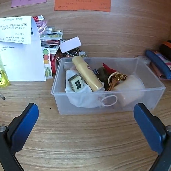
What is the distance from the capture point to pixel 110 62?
0.353 meters

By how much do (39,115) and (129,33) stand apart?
440mm

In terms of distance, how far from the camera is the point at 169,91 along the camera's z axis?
1.083ft

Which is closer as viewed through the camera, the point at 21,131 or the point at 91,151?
the point at 21,131

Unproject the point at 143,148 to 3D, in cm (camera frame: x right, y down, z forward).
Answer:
(11.7, 13.4, 19.3)

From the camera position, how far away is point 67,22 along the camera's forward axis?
37.8 cm

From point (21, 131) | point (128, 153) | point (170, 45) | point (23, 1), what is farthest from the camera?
point (170, 45)

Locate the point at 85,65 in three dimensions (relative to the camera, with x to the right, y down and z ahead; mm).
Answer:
(0, -49, 281)

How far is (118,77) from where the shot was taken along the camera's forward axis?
292 millimetres

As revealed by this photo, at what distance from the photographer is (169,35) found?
41.6cm

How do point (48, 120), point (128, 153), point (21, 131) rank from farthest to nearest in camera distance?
point (48, 120) > point (128, 153) > point (21, 131)

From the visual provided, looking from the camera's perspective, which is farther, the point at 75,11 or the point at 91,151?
the point at 75,11

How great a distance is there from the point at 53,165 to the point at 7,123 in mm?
150

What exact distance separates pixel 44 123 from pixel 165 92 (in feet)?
1.243

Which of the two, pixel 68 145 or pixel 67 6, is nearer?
pixel 68 145

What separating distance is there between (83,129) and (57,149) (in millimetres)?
71

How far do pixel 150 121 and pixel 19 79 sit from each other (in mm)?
398

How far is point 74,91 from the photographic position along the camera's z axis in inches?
10.41

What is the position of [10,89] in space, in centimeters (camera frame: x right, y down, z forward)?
(-24.3, 1.8, 32.4)

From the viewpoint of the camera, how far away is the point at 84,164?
17.6cm

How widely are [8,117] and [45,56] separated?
0.209 meters

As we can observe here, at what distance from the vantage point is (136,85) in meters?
0.257

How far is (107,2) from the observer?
0.338m
